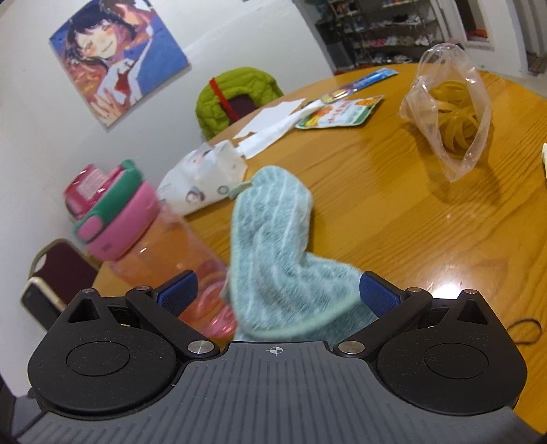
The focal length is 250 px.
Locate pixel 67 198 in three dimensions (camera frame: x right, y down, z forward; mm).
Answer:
(-146, -13, 130)

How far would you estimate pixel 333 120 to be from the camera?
0.417m

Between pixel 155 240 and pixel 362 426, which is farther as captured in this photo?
pixel 155 240

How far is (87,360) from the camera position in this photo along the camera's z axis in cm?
4.1

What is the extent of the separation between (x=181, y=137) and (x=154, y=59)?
574 mm

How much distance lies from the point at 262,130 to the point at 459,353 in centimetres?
52.6

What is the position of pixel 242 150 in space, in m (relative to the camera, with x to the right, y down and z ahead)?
(-0.073, -0.131, 0.488)

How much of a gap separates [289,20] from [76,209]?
1.824m

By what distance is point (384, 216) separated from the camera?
24.6 cm

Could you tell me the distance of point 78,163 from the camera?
135.3 cm

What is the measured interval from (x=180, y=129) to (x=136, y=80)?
1.524ft

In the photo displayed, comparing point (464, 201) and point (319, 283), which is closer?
point (319, 283)

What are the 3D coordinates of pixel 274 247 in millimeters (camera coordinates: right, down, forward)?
(-4, 25, 212)

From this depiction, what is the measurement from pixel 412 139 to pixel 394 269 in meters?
0.195

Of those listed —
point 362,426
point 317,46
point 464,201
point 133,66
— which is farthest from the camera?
point 317,46

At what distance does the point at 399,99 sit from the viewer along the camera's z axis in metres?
0.378

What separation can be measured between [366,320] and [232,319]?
118 mm

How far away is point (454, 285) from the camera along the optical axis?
0.166 m

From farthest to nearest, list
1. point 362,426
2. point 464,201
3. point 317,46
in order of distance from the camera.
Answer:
1. point 317,46
2. point 464,201
3. point 362,426

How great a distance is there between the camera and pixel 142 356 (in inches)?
1.91

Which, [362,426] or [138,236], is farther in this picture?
[138,236]

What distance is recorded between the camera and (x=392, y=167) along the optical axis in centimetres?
28.3

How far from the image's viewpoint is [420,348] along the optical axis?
52 millimetres
